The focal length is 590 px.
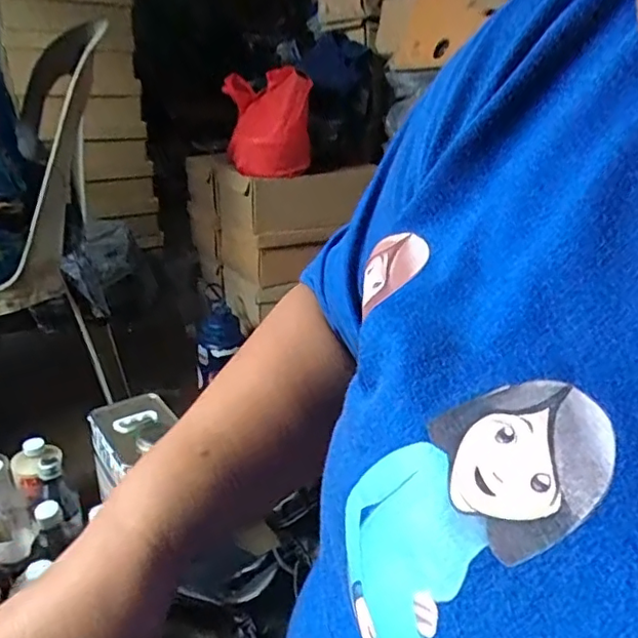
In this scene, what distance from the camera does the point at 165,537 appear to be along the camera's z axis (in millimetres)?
252

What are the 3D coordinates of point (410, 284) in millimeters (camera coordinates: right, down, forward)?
(31, -12, 202)

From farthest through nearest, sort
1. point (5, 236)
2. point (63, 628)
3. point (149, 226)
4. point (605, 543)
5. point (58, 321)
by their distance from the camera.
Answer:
point (149, 226)
point (58, 321)
point (5, 236)
point (63, 628)
point (605, 543)

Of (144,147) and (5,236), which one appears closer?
(5,236)

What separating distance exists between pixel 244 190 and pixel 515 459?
0.982 meters

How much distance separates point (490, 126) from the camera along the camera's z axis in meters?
0.197

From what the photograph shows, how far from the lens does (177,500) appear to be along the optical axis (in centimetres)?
26.4

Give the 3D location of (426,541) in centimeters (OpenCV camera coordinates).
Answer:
(2.7, 5.6, 15.0)

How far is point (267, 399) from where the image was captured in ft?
1.027

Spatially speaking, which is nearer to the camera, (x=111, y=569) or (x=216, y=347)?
(x=111, y=569)

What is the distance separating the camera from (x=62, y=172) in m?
0.924

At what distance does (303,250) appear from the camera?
1180 mm

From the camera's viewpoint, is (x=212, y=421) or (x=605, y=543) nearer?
(x=605, y=543)

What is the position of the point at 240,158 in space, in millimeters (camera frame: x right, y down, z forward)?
(-140, -287, 1058)

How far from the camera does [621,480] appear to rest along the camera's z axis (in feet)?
0.449

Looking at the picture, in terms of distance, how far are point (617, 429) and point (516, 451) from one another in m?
0.024

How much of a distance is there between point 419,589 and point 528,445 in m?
0.045

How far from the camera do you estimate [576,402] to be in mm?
152

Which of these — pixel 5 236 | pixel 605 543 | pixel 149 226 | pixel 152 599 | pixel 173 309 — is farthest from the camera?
pixel 149 226

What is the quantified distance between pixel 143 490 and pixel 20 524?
734mm

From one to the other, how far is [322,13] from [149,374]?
3.458 feet

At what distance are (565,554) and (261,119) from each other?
1.050 m

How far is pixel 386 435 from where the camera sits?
0.564ft
